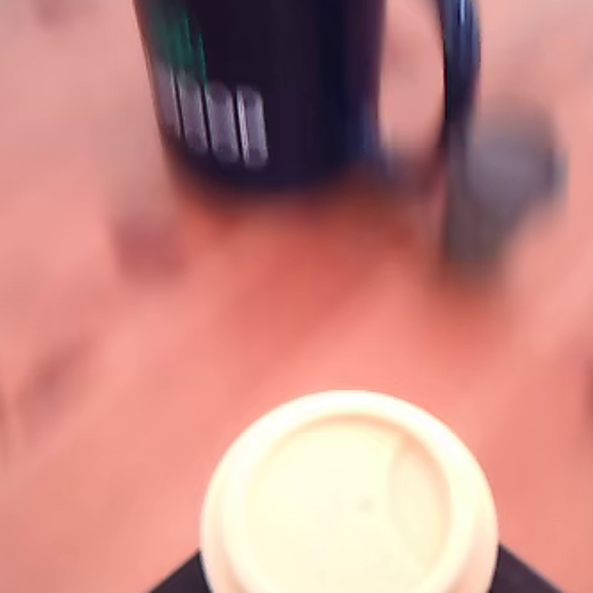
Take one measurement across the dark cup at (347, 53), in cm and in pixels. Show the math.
Physical span ≈ 10.3 cm
Edge pixels: (146, 53), (478, 53)
Apparent span = 478 - 146 = 332 px
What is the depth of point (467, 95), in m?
0.232
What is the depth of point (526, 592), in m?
0.096
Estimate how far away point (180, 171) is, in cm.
28.7
